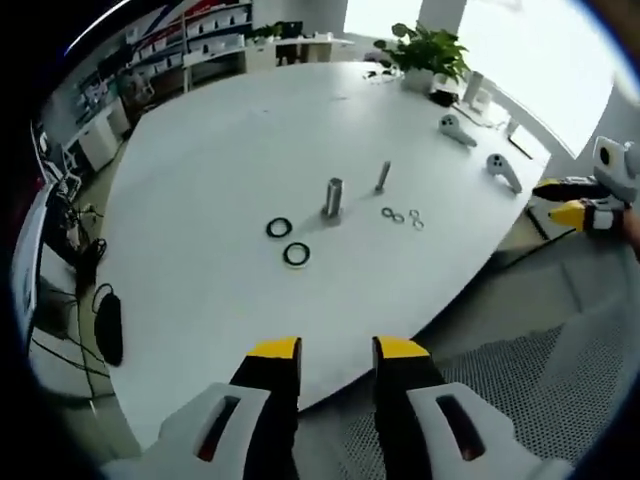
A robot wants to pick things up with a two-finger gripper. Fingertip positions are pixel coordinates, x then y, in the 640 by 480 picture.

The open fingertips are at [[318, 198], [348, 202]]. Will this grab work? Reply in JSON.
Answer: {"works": true}

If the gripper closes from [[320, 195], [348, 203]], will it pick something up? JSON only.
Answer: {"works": true}

